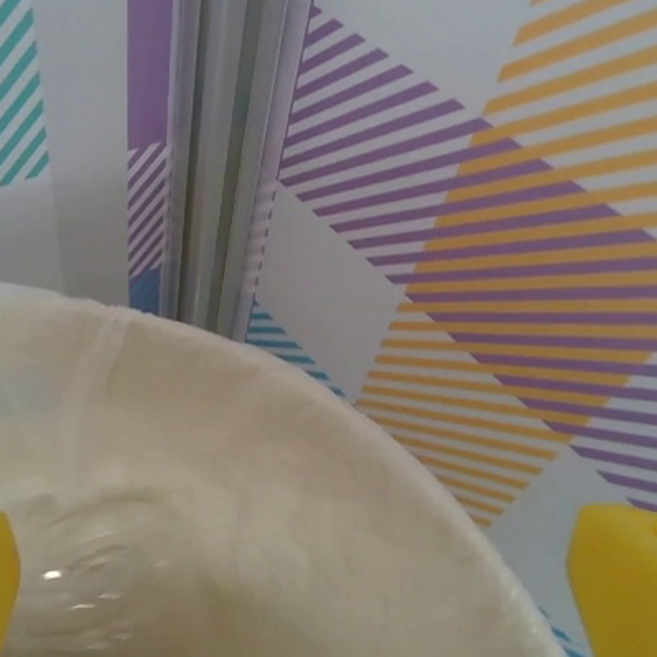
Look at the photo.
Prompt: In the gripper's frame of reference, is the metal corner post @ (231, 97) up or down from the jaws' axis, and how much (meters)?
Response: 0.025 up

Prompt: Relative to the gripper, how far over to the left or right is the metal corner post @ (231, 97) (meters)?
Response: 0.024 left

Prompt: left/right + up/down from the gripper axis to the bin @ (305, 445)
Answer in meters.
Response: 0.005 right; 0.048 down

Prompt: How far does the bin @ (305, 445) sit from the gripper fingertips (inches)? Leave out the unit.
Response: 3.7

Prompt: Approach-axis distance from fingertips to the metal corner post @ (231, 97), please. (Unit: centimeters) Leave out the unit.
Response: 22.6

